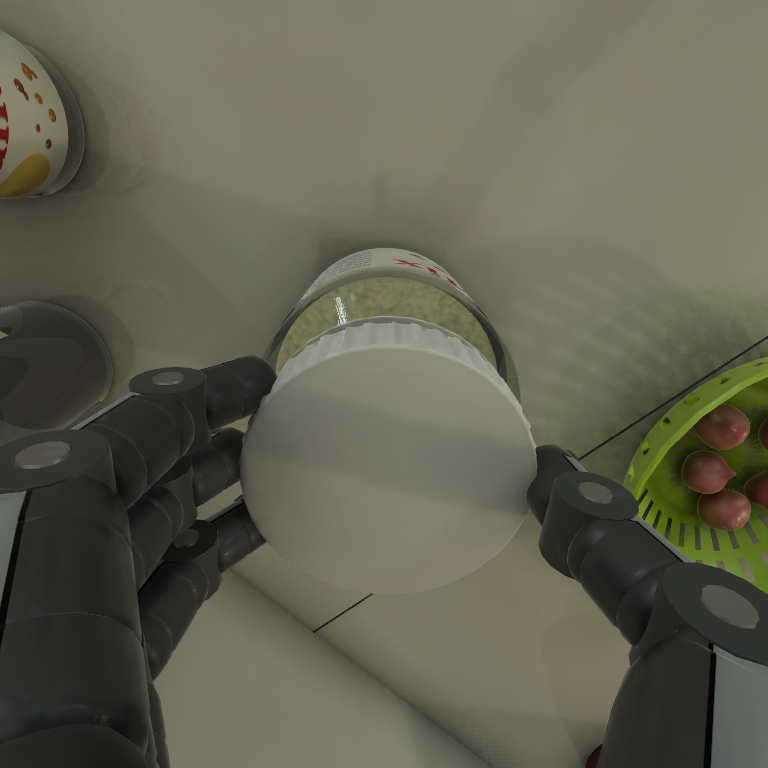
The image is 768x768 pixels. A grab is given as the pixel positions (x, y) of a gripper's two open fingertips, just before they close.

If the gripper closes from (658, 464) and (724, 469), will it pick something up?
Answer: Yes

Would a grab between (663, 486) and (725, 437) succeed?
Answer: Yes

